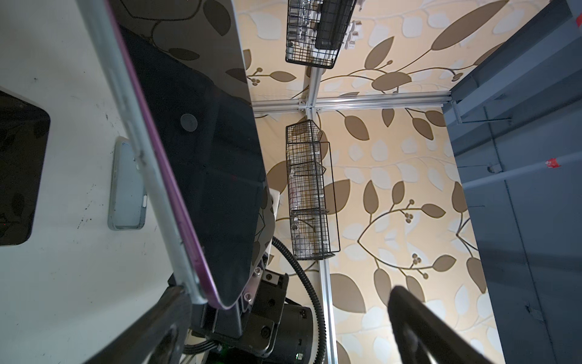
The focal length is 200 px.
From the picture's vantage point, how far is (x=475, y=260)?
669 millimetres

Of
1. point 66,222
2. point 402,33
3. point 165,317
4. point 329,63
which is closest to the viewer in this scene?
point 165,317

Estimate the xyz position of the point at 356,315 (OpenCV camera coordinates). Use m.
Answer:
(0.205, 0.385, 0.627)

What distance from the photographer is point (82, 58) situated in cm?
30.5

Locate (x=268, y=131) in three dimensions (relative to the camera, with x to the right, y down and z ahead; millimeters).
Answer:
(-82, -178, 766)

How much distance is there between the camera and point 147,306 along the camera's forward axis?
0.41 metres

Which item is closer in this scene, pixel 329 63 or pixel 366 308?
pixel 329 63

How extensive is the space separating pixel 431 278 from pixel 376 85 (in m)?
0.63

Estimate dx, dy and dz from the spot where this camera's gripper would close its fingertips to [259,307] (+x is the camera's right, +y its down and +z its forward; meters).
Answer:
(-0.026, 0.050, 0.080)

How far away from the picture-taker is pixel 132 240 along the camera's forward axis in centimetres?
38.3

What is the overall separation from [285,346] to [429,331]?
0.600 feet

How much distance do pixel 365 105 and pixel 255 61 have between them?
0.43 m

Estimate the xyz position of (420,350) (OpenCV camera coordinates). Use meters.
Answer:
(0.051, 0.062, 0.080)

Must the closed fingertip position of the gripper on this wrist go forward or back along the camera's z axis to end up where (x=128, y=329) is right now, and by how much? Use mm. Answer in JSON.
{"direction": "back", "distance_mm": 27}

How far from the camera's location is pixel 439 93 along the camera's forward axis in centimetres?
77.0

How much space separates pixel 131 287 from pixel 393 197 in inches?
29.46

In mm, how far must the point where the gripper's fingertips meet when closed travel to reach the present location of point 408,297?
51

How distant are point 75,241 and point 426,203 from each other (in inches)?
34.83

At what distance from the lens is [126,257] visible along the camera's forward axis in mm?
367

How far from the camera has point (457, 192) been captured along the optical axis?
0.72 metres

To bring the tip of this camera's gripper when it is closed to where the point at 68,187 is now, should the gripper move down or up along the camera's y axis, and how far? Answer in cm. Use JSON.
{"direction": "up", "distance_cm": 4.4}

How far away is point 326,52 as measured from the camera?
0.34 m

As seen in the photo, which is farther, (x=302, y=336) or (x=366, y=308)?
(x=366, y=308)

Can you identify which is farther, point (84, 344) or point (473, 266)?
point (473, 266)

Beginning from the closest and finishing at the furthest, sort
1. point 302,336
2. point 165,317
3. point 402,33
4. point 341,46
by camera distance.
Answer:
point 165,317 → point 302,336 → point 341,46 → point 402,33

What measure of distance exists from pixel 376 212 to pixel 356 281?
0.22 m

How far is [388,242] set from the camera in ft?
2.22
